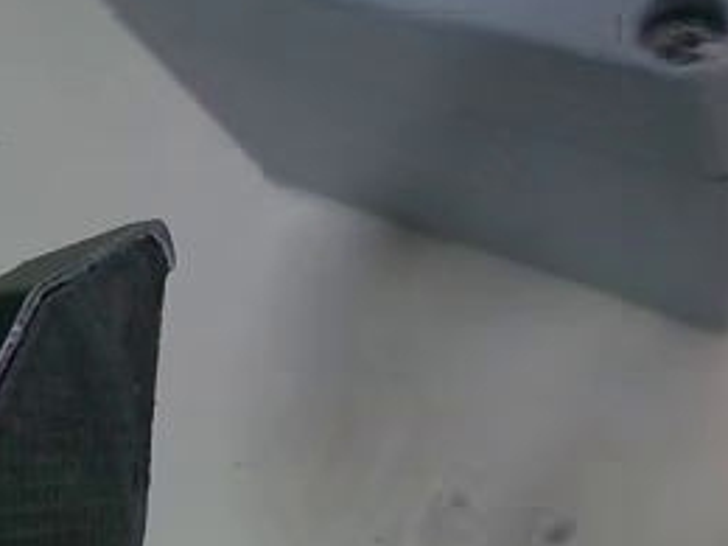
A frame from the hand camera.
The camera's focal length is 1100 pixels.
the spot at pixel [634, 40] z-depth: 8 cm
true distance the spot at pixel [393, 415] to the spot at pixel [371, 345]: 1 cm
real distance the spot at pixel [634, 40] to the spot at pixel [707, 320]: 5 cm
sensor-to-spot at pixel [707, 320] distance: 12 cm
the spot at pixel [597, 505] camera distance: 12 cm
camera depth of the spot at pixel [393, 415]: 13 cm
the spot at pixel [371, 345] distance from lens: 13 cm
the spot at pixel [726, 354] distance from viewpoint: 12 cm
